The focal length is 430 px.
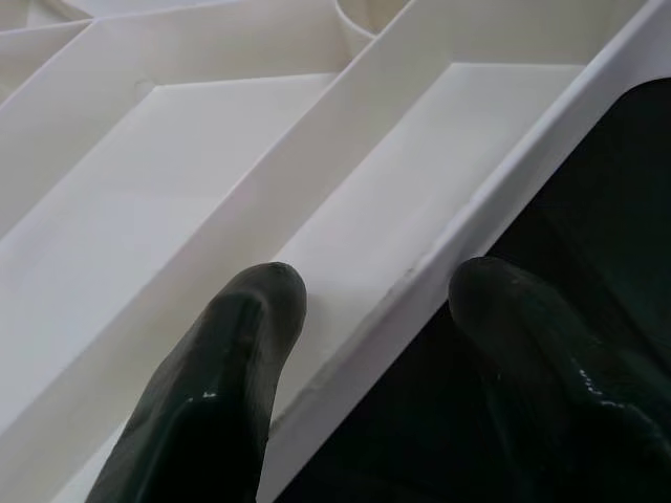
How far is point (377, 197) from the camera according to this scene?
131mm

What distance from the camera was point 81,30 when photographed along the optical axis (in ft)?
0.70

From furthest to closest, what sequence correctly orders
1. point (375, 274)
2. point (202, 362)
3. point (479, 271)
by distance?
point (375, 274) → point (479, 271) → point (202, 362)

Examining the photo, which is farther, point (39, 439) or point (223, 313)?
point (39, 439)

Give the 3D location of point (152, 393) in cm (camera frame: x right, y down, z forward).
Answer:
(-2.6, 2.0, 6.0)

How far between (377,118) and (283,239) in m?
0.05

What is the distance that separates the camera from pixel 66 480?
10.7 cm

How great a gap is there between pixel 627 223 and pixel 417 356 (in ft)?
0.20

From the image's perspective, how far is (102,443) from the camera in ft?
0.36

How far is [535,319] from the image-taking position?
6.8 centimetres

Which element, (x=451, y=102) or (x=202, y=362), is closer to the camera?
(x=202, y=362)

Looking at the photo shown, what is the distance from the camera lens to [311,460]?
0.10 m

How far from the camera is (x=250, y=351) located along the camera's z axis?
6.4cm

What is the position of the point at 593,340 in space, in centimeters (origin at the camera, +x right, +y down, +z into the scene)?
(3.9, 1.3, 6.5)

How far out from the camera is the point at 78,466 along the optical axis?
0.11 m

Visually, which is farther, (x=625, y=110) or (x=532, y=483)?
(x=625, y=110)

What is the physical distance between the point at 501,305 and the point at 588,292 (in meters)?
0.04

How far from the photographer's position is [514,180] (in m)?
0.10

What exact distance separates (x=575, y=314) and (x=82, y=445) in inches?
4.60

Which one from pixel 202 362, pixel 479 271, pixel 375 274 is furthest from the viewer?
pixel 375 274

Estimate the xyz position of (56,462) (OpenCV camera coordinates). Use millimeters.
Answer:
(-70, 52, 107)

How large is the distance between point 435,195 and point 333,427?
6.9 cm
